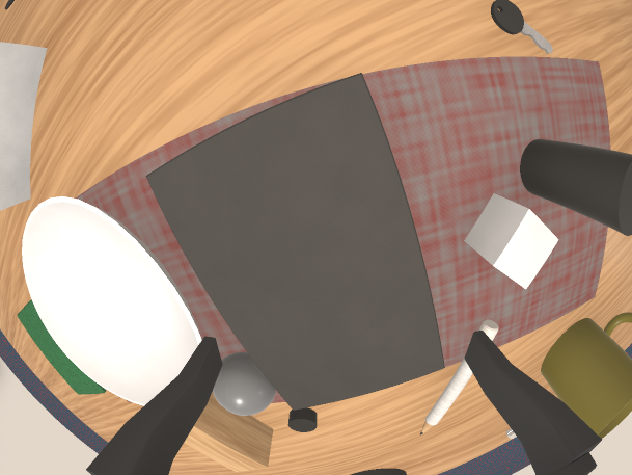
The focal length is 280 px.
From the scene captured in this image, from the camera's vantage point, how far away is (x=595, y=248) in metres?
0.141

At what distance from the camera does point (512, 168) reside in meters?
0.126

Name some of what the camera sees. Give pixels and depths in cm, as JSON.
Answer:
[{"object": "marker", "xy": [456, 384], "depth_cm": 17.2}, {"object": "ball", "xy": [243, 386], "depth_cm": 13.9}, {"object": "cube", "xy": [512, 239], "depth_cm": 10.7}, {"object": "cap", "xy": [302, 420], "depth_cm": 18.8}, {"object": "cylinder", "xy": [589, 181], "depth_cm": 7.4}, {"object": "bowl", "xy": [106, 298], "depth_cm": 16.1}]

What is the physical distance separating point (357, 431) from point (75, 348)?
26.3 cm

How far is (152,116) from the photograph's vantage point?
12.4cm

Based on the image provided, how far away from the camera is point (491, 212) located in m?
0.128

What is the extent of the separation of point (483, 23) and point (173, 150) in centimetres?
18.3

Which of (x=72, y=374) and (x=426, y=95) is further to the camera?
(x=72, y=374)

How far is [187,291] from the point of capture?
0.159 meters

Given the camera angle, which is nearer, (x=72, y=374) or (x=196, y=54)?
(x=196, y=54)

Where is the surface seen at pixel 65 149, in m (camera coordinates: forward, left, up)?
(0.128, 0.172, 0.060)

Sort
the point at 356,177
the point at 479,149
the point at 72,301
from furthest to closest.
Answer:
the point at 72,301, the point at 479,149, the point at 356,177

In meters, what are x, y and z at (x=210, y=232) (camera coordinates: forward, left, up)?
(0.113, 0.046, 0.002)

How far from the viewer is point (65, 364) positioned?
0.549ft

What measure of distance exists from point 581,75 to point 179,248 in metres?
0.284

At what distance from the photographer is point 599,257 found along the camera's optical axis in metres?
0.144

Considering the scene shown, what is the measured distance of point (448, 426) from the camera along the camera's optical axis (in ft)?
0.710

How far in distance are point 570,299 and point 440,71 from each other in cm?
20.8
